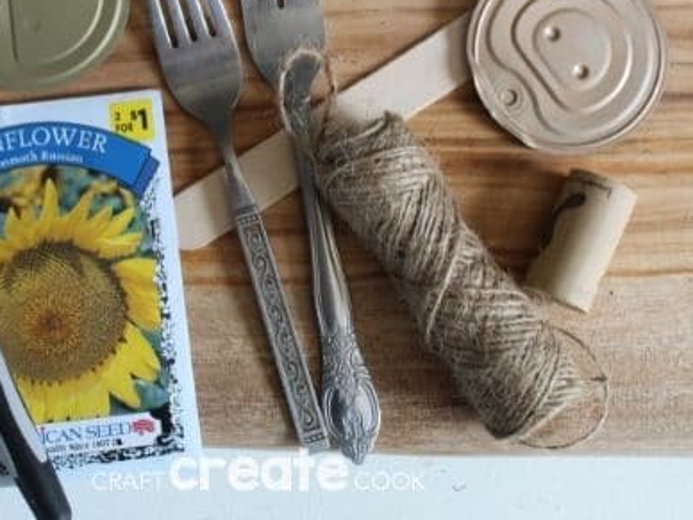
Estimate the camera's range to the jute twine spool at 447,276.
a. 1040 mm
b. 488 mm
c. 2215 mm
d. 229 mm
b. 488 mm
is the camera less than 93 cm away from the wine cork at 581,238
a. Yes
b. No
a. Yes
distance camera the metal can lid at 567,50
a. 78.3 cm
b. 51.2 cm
b. 51.2 cm
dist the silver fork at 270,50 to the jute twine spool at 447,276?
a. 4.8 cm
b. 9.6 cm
b. 9.6 cm
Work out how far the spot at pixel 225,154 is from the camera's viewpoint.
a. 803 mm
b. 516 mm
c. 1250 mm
b. 516 mm
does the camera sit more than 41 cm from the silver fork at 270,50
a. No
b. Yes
b. Yes
